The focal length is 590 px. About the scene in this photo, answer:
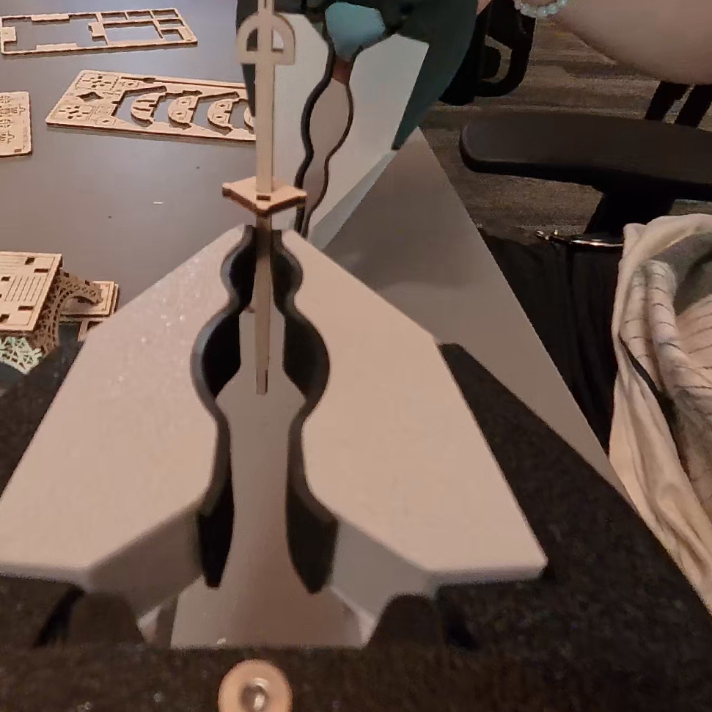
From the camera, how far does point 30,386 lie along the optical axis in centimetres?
8.2

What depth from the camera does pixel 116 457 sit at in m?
0.075

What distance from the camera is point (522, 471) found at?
0.082m

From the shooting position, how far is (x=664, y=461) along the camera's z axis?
30.6cm

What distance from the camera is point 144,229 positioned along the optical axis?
0.994 feet

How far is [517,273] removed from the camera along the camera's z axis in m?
0.418

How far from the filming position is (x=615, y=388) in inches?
13.79

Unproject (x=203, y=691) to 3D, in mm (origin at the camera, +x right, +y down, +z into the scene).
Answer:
(-14, 28, 52)

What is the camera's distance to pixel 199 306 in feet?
0.333

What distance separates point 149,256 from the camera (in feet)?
0.953

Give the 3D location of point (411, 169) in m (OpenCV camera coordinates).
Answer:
(0.032, -0.126, 0.389)

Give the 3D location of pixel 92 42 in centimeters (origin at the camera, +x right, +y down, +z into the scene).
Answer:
(-23.2, -27.7, 45.8)
